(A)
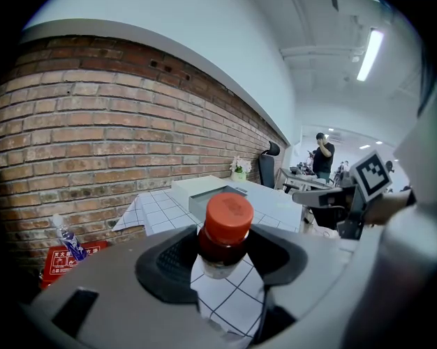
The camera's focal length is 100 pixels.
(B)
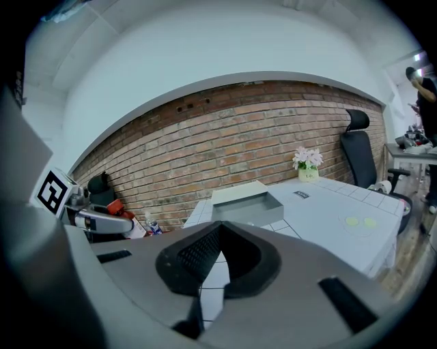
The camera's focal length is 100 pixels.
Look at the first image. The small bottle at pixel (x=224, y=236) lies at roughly 3 inches from the camera.
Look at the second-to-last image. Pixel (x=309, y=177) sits 58 inches from the camera.
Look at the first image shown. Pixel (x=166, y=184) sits 21 inches from the camera.
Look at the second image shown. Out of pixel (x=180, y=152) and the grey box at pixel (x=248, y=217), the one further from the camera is pixel (x=180, y=152).
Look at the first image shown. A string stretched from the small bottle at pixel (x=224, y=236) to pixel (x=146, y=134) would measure 21 inches.
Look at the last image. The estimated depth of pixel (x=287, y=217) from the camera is 12 inches.
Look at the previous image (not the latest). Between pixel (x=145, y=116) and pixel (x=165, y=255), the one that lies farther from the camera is pixel (x=145, y=116).
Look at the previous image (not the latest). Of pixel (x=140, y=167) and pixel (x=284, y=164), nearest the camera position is pixel (x=140, y=167).
